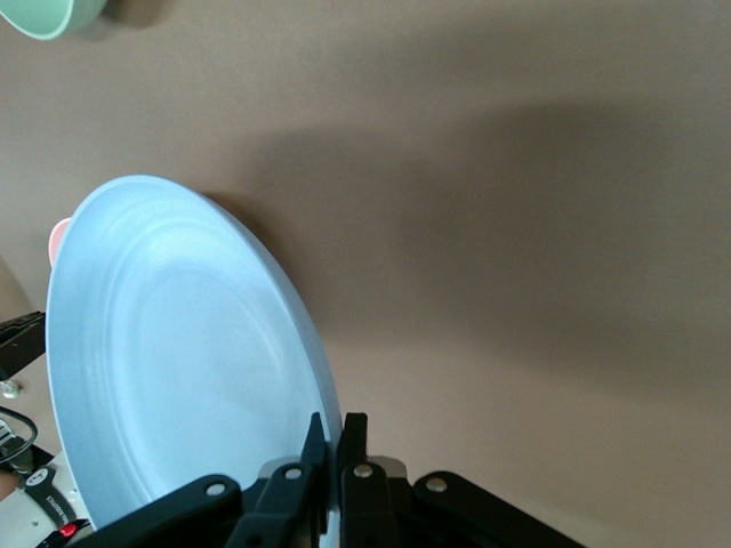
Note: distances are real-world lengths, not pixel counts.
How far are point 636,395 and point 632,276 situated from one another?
3.69 inches

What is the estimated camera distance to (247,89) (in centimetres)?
34.4

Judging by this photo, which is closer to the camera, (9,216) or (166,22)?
(166,22)

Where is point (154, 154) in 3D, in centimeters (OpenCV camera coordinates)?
(-20.8, -11.8, 42.7)

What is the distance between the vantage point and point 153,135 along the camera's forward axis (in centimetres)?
41.6

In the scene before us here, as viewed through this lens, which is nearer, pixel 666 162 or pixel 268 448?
pixel 268 448

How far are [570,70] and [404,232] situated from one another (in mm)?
151

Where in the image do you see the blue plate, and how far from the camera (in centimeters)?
(183, 364), 21.0 centimeters

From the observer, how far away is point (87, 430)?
0.214m

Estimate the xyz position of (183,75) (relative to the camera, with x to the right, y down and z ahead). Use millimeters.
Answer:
(-155, -167, 367)

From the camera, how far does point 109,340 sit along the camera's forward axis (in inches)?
8.71

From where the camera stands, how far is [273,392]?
0.184 m

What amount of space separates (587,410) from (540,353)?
5.8 cm

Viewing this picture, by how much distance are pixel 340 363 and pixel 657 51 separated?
13.56 inches

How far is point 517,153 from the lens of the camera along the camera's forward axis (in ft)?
0.888

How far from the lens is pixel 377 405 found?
44.1 centimetres

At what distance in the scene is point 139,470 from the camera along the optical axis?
21.8 centimetres

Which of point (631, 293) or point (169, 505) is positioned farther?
point (631, 293)
